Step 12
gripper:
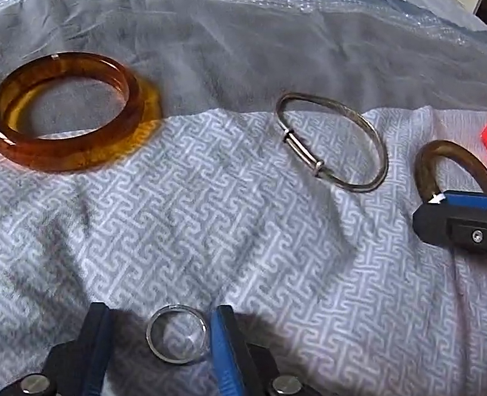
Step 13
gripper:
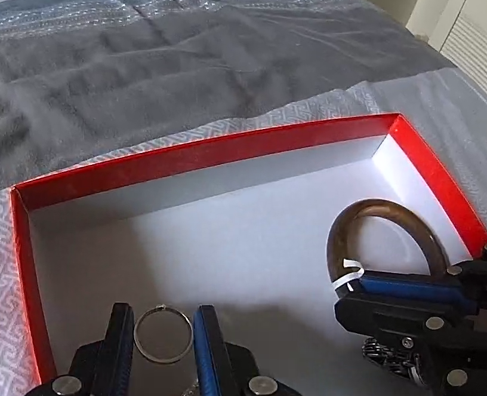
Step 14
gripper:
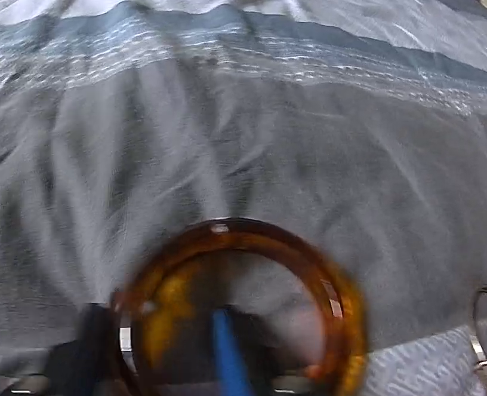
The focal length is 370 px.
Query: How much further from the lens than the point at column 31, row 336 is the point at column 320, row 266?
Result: By about 0.032m.
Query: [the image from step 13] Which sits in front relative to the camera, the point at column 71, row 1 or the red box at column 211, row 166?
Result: Should be the red box at column 211, row 166.
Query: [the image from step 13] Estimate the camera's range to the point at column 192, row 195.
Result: I'd say 0.164m.
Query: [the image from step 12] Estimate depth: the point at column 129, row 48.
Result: Its depth is about 0.196m.
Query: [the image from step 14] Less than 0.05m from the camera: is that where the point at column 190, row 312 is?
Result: no
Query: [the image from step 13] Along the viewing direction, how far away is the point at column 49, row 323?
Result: The camera is 0.114m from the point at column 49, row 323.
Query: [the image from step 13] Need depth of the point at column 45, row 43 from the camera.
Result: Maybe 0.228m.
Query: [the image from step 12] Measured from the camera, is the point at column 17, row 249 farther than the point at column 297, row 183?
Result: no
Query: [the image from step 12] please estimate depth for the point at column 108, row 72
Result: I'd estimate 0.169m.
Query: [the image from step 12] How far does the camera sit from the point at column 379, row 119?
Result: That's 0.217m.
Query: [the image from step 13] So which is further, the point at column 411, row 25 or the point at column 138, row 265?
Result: The point at column 411, row 25 lies farther out.
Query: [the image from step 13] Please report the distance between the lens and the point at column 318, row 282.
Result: I'd estimate 0.162m.
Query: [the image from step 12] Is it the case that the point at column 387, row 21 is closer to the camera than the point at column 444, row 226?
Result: no
